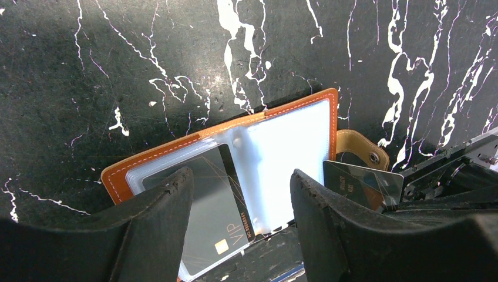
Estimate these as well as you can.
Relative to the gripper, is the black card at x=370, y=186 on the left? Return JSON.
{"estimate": false}
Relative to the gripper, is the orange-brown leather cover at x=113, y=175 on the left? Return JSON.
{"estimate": true}
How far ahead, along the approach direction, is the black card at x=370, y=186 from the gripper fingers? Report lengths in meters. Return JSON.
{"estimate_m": 0.011}
